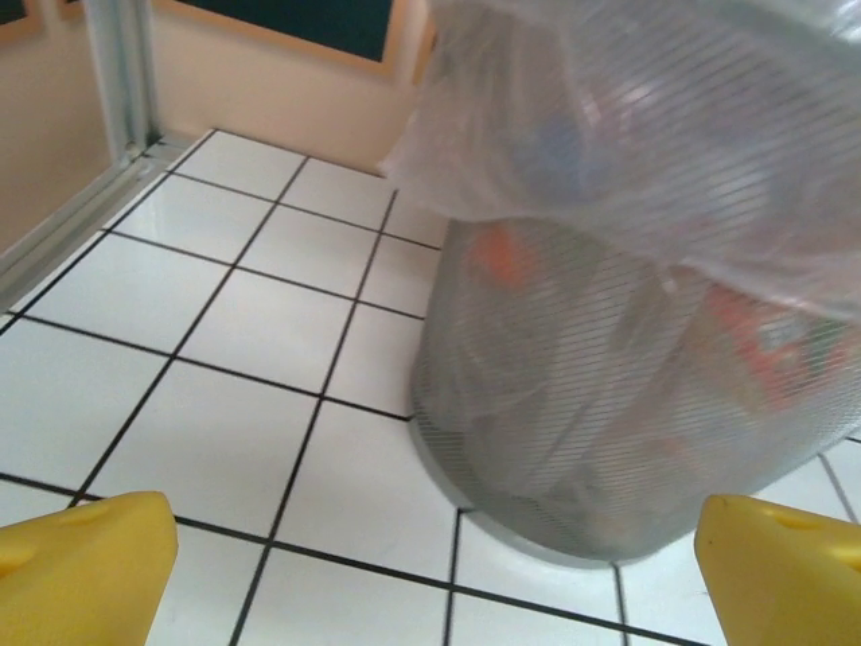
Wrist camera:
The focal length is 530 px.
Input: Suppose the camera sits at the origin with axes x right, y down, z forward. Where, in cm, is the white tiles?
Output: (-12.9, 6.9, 30.5)
